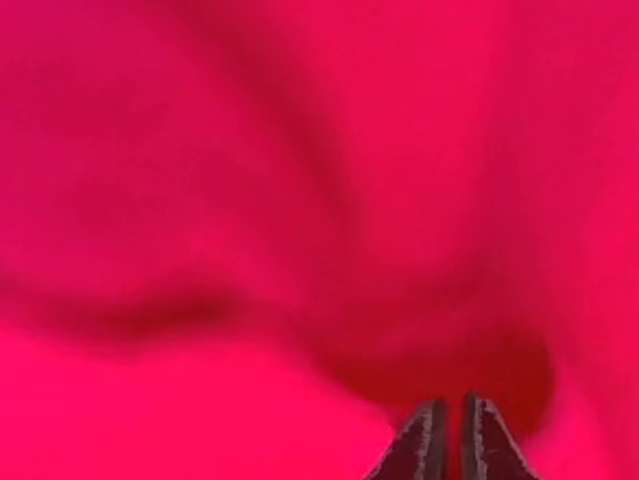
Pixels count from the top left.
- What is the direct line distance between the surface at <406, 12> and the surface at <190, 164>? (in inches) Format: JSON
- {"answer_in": 2.0}
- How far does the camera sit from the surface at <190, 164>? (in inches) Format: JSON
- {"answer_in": 6.9}
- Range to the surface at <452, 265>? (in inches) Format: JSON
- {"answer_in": 6.8}
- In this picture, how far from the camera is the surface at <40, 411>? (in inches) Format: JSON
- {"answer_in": 7.5}
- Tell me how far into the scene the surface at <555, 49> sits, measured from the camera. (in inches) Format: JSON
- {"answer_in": 6.4}
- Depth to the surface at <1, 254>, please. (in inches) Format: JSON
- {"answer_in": 7.2}
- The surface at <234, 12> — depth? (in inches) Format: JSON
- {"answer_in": 6.6}
